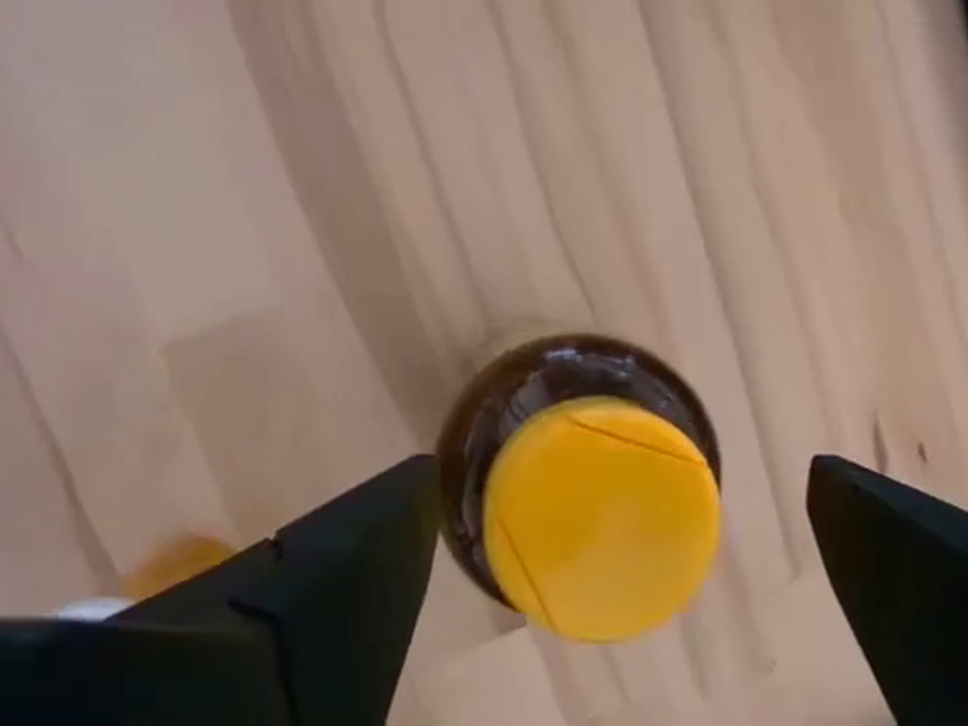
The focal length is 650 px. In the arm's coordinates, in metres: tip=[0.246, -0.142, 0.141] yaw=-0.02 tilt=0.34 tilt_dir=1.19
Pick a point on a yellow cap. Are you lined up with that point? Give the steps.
Yellow cap: at (599, 487)
Going straight down, the gripper lands at: (615, 461)
Offset right in the picture: about -0.003 m
Offset up in the picture: about -0.005 m
Picture right, in the arm's axes = (cos(yaw), sin(yaw)) = (cos(-0.02), sin(-0.02)) = (1.000, -0.020)
Picture up, in the arm's axes = (-sin(yaw), cos(yaw)) = (0.020, 1.000)
Move = offset right * picture right + offset up * picture up = -0.003 * (1.000, -0.020) + (-0.005) * (0.020, 1.000) = (-0.003, -0.005) m
Target = tip + move = (0.246, -0.142) + (-0.003, -0.005) = (0.243, -0.147) m
Distance to move = sqrt((-0.003)^2 + (-0.005)^2) = 0.006 m
Lined up (within 0.02 m)? 0.006 < 0.02, so yes
